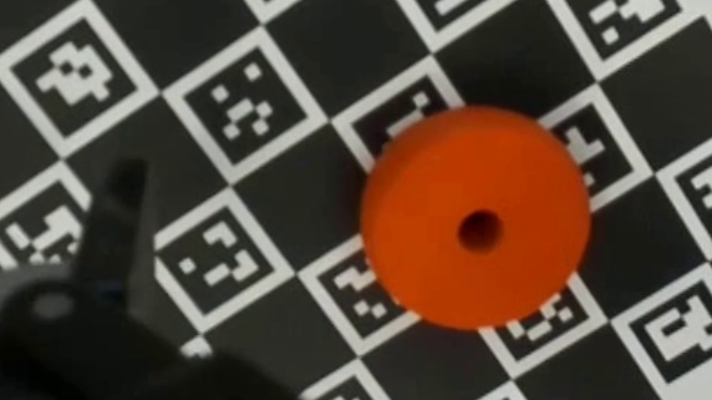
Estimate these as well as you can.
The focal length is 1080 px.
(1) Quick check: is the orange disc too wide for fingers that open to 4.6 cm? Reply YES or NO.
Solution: NO
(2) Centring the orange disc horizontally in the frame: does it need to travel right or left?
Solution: left
